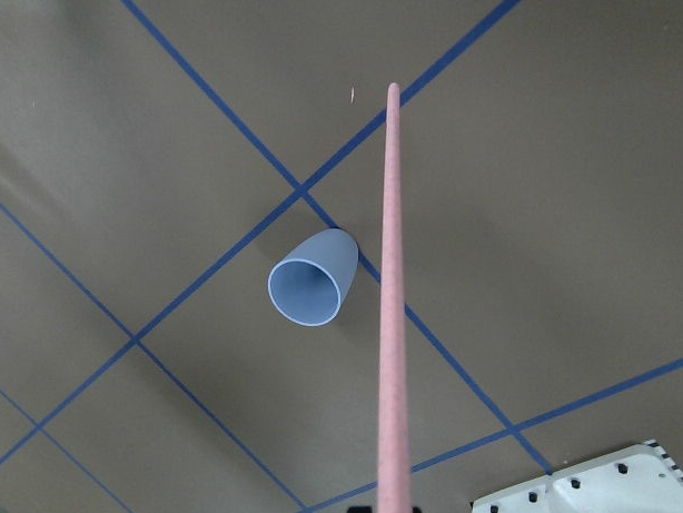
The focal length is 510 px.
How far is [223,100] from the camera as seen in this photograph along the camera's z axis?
56.7 centimetres

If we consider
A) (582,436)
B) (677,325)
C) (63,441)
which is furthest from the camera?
(63,441)

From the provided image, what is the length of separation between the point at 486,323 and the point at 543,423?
153 mm

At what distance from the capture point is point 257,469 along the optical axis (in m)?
0.841

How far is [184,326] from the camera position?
0.747 m

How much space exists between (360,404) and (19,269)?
574 mm

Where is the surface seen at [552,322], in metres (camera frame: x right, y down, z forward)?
(0.229, 0.071, 0.559)

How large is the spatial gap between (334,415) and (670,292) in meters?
0.445

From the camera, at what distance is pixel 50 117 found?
0.654 metres

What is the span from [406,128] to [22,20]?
0.474 m

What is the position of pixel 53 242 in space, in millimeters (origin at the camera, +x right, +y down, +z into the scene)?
(-423, -21, 756)

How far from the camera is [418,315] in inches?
24.00

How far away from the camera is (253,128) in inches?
22.46

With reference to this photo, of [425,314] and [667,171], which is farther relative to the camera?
[425,314]

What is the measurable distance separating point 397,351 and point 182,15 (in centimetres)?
49.8

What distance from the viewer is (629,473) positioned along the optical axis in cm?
60.3

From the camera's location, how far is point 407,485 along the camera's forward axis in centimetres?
13.3

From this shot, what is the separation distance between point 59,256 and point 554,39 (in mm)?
709

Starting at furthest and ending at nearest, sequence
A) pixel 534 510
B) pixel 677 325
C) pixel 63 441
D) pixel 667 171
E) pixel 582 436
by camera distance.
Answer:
pixel 63 441, pixel 534 510, pixel 582 436, pixel 677 325, pixel 667 171

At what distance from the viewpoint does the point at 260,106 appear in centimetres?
55.6

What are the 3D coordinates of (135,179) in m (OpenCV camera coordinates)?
(-0.263, -0.098, 0.655)

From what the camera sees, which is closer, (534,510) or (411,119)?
(411,119)

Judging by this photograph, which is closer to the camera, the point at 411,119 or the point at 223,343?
the point at 411,119
